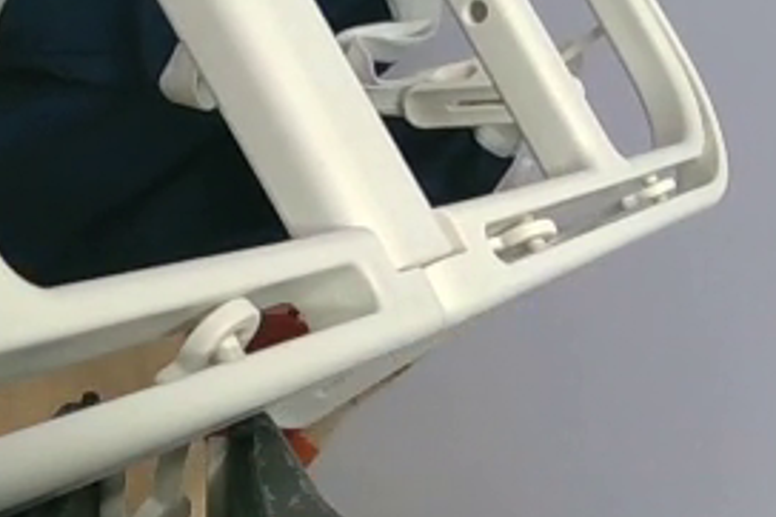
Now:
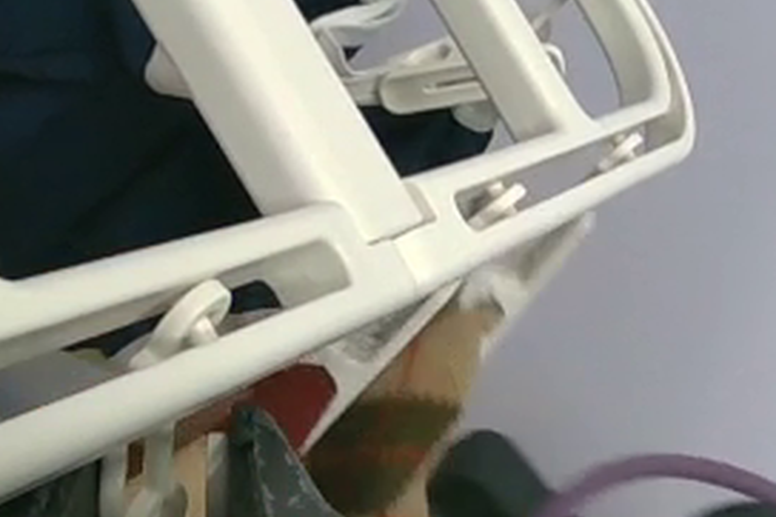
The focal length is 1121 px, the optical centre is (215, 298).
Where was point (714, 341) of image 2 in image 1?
out of view
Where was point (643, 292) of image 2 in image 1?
[741, 403]
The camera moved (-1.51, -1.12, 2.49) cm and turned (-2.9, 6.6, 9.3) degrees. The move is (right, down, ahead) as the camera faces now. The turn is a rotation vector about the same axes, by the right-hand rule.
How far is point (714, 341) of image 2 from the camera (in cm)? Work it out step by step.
Same point in image 1: out of view, so can't triangulate
Estimated depth ≈ 57.8 cm
